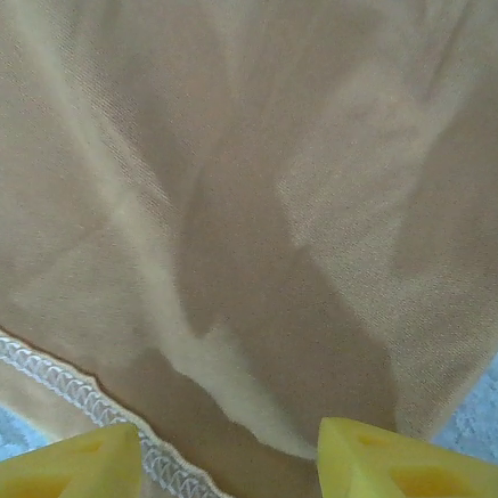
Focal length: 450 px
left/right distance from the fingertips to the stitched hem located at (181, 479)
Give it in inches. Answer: Best guess: 0.5 in to the left.
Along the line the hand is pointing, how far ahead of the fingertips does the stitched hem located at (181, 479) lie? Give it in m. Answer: Roughly 0.014 m ahead of the tips.
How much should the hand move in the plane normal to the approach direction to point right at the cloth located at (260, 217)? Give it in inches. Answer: It's 0.3 in to the right and 1.5 in up in the gripper's frame.
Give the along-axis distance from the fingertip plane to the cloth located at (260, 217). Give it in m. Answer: That'd be 0.032 m.
